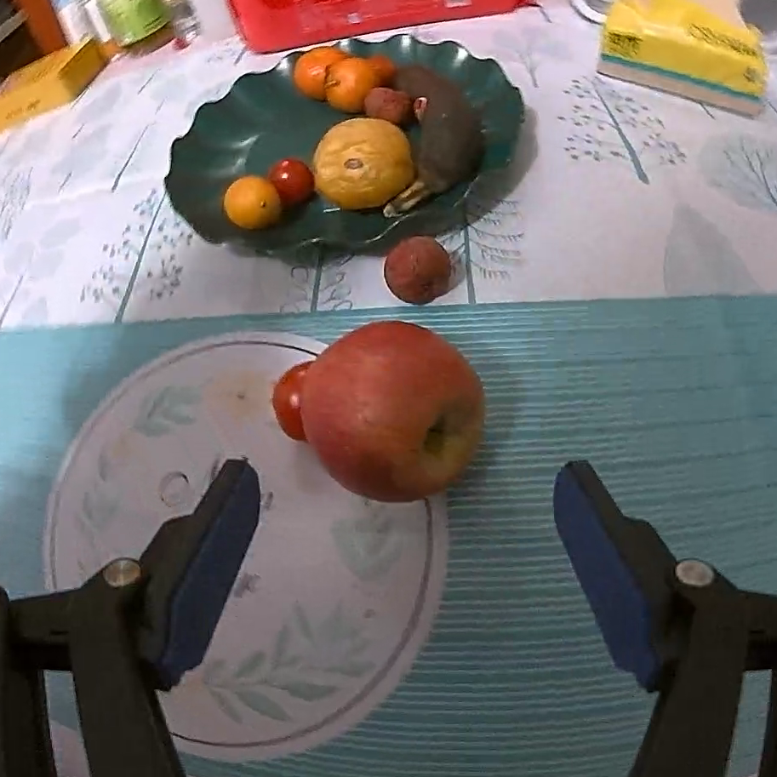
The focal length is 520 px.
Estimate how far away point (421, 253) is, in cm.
23.8
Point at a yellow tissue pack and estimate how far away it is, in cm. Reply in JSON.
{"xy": [676, 34], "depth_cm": 30.2}
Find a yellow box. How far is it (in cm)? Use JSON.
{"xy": [47, 84], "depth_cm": 47.6}
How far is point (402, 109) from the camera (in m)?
0.313
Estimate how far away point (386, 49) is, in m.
0.378
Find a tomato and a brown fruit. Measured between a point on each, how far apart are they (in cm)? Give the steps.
Tomato: at (278, 391), depth ≈ 21.0 cm
Brown fruit: at (415, 265), depth ≈ 23.7 cm
Gap across the image ≈ 7.9 cm
Depth gap = 23.7 - 21.0 = 2.7 cm
Distance = √(gap across the image² + depth gap²) = √(7.9² + 2.7²) = 8.3 cm
